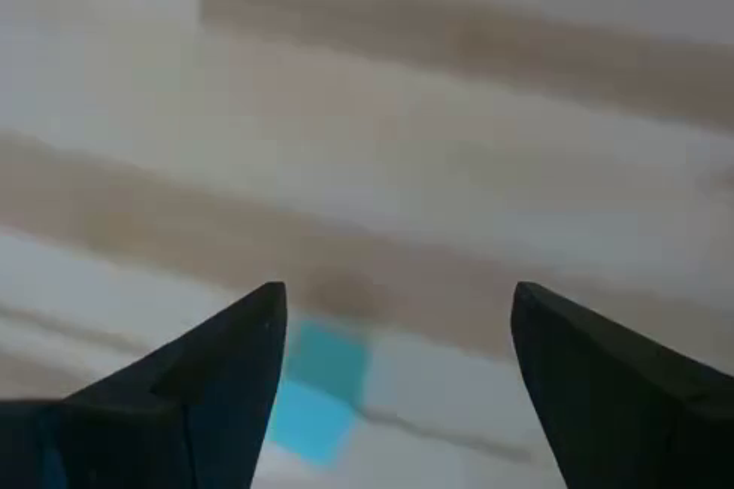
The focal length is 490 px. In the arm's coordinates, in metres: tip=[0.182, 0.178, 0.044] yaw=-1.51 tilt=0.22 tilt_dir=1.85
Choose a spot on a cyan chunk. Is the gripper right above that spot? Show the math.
Cyan chunk: pixel (316, 390)
Going straight down, the gripper lands at: (425, 214)
Error right in the picture ≈ -0.030 m
Error up in the picture ≈ -0.056 m
Picture right, in the arm's axes = (cos(yaw), sin(yaw)) = (cos(-1.51), sin(-1.51)) = (0.061, -0.998)
Picture up, in the arm's axes = (-sin(yaw), cos(yaw)) = (0.998, 0.061)
Move = error right × picture right + error up × picture up = -0.030 × (0.061, -0.998) + (-0.056) × (0.998, 0.061) = (-0.058, 0.027) m
Target = tip + move = (0.182, 0.178) + (-0.058, 0.027) = (0.124, 0.205) m
Distance to move = √((-0.058)² + 0.027²) = 0.064 m
Lined up (within 0.02 m)? 0.064 ≥ 0.02, so no
